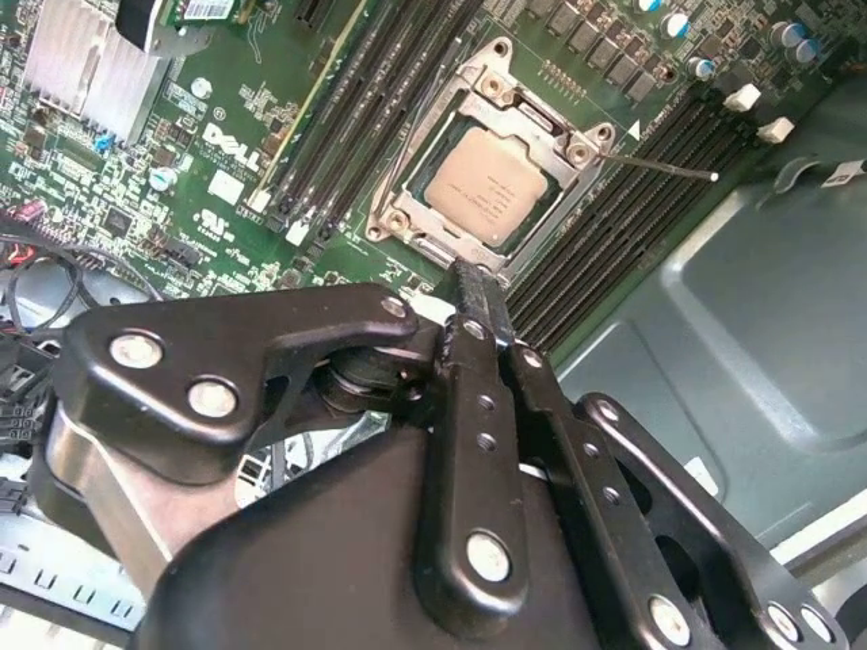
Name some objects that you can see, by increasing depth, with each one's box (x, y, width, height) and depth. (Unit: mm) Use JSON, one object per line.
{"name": "silver metal heatsink", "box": [24, 0, 144, 141], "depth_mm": 214}
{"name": "green computer motherboard", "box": [0, 0, 867, 359], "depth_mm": 241}
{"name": "black RAM module", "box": [508, 89, 249, 263], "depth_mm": 243}

